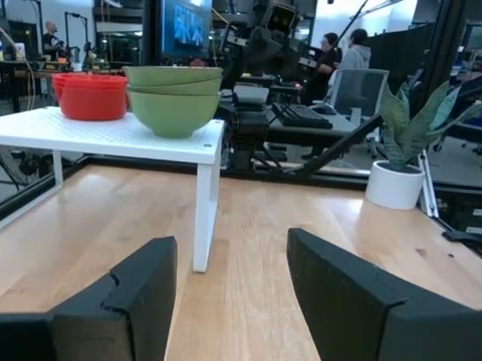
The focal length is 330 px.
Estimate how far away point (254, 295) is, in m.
0.374
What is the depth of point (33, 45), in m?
4.148
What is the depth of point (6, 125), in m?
0.415
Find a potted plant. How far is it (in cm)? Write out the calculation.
Location: (396, 178)
Opposite edges: (365, 194), (446, 82)
Size in the image = √((446 - 365)² + (194 - 82)²) = 138 px
True size ≈ 24.9 cm
Depth = focal length · true size / size in the image = 330 · 24.9 / 138 = 59.5 cm
